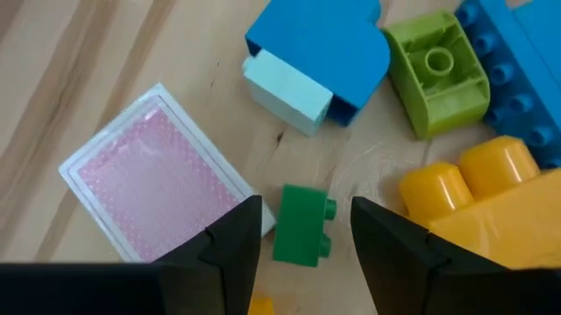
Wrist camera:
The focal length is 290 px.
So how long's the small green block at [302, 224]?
0.032m.
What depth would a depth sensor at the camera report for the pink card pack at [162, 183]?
0.133m.
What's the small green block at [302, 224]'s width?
0.019m.
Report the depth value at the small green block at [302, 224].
0.118m.
